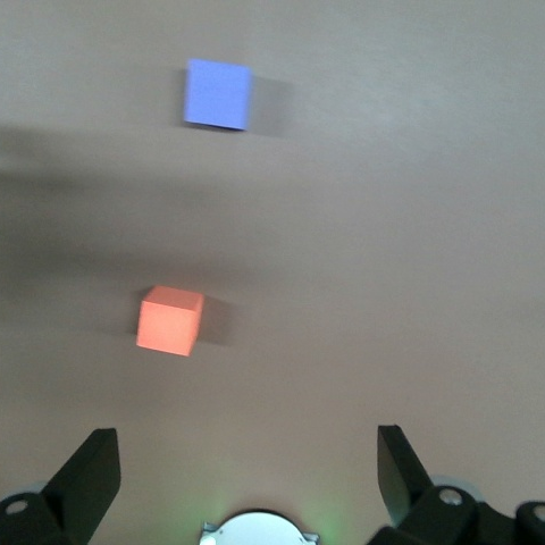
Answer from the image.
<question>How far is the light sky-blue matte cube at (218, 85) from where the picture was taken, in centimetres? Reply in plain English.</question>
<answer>From the lens, the light sky-blue matte cube at (218, 85) is about 44.0 cm away.</answer>
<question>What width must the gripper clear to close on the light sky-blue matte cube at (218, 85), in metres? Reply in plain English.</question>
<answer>The light sky-blue matte cube at (218, 85) has a width of 0.063 m.</answer>
